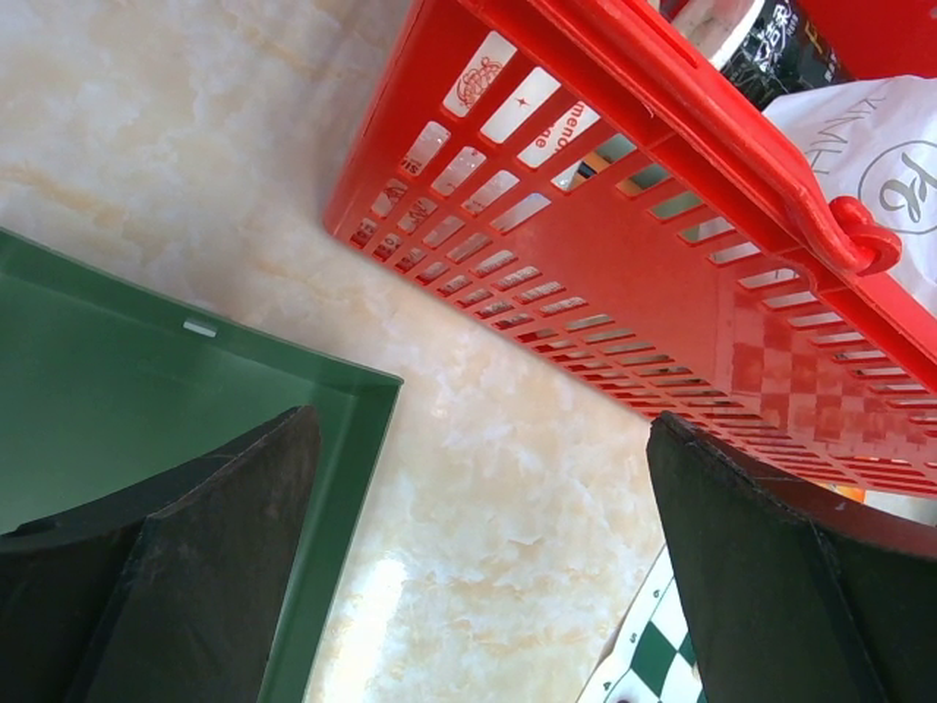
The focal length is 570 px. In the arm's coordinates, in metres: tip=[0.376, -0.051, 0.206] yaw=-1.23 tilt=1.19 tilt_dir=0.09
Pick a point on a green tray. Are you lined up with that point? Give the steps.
Green tray: at (125, 381)
Going straight down, the gripper lands at: (298, 462)
Error right in the picture ~ -0.086 m
Error up in the picture ~ 0.036 m
Picture right, in the arm's axes = (cos(yaw), sin(yaw)) = (cos(-1.23), sin(-1.23)) = (0.334, -0.942)
Picture up, in the arm's axes = (-sin(yaw), cos(yaw)) = (0.942, 0.334)
Move = error right * picture right + error up * picture up = -0.086 * (0.334, -0.942) + 0.036 * (0.942, 0.334) = (0.005, 0.093) m
Goal = tip + move = (0.376, -0.051) + (0.005, 0.093) = (0.381, 0.042) m
Distance to move = sqrt(0.005**2 + 0.093**2) = 0.093 m
Lined up (within 0.02 m)? 0.093 >= 0.02, so no
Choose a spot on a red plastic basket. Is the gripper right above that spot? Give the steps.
Red plastic basket: at (792, 350)
Going straight down, the gripper lands at: (298, 462)
Error right in the picture ~ 0.161 m
Error up in the picture ~ 0.043 m
Picture right, in the arm's axes = (cos(yaw), sin(yaw)) = (cos(-1.23), sin(-1.23)) = (0.334, -0.942)
Picture up, in the arm's axes = (-sin(yaw), cos(yaw)) = (0.942, 0.334)
Move = error right * picture right + error up * picture up = 0.161 * (0.334, -0.942) + 0.043 * (0.942, 0.334) = (0.094, -0.137) m
Goal = tip + move = (0.376, -0.051) + (0.094, -0.137) = (0.470, -0.188) m
Distance to move = sqrt(0.094**2 + (-0.137)**2) = 0.166 m
Lined up (within 0.02 m)? 0.166 >= 0.02, so no
